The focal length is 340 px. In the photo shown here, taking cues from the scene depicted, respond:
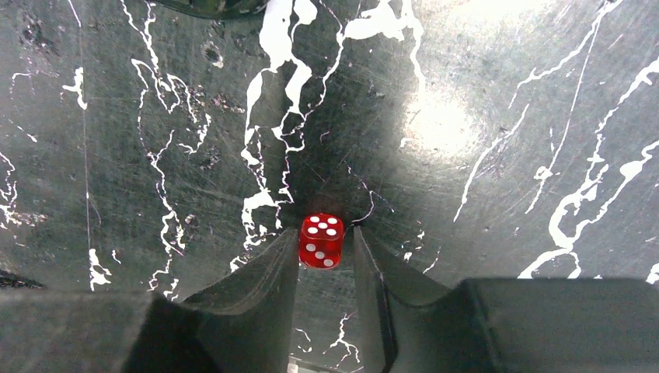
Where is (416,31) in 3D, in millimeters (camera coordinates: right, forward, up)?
(28, 109, 52)

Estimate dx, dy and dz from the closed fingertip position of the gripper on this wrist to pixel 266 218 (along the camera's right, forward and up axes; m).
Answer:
(-0.021, 0.005, 0.005)

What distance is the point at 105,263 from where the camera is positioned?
6.99 inches

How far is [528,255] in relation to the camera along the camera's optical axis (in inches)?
6.06

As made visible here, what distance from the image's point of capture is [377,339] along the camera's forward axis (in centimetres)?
8.3

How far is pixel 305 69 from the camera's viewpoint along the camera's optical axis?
11.8 centimetres

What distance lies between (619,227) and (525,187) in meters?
0.048

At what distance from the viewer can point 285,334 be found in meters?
0.111

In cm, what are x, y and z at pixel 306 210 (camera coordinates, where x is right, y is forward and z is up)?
(-1.0, 15.0, -0.9)

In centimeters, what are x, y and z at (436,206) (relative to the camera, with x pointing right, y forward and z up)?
(4.5, 14.4, -0.7)

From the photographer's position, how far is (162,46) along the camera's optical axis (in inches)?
4.63

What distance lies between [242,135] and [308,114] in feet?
0.092

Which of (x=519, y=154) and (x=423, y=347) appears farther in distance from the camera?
(x=519, y=154)

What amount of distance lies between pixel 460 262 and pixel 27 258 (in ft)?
0.742

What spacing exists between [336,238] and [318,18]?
0.272ft

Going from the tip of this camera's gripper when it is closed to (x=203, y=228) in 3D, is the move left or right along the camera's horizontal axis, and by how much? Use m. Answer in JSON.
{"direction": "left", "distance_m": 0.052}

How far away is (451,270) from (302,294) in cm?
7.7

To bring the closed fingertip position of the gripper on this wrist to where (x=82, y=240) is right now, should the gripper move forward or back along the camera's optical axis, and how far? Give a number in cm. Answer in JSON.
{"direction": "forward", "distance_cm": 2.0}

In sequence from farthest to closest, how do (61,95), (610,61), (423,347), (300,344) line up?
1. (300,344)
2. (61,95)
3. (610,61)
4. (423,347)

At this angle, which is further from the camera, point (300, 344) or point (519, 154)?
point (300, 344)

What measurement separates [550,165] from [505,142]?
2.1cm

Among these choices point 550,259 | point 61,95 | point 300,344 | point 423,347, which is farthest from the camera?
point 300,344

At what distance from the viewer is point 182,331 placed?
0.137 ft

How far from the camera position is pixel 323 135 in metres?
0.131

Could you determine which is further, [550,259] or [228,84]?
[550,259]

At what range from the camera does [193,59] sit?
119 mm

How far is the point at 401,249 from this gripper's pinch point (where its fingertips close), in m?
0.043
